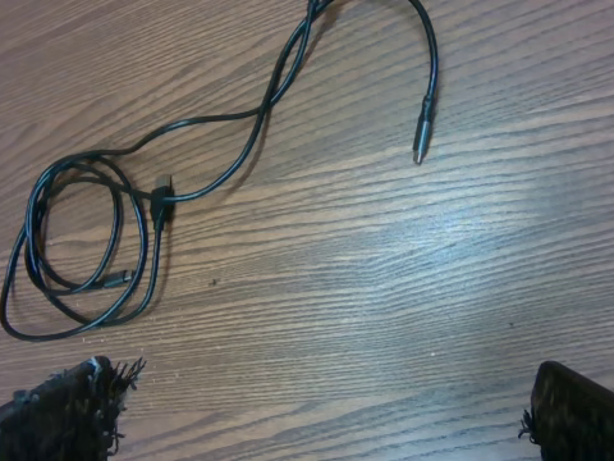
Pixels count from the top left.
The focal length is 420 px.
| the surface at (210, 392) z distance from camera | 31.7 centimeters |
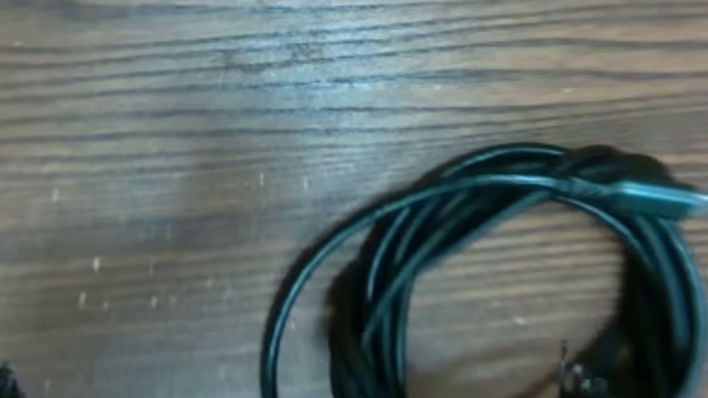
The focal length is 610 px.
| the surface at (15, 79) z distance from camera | 16.3 centimeters |
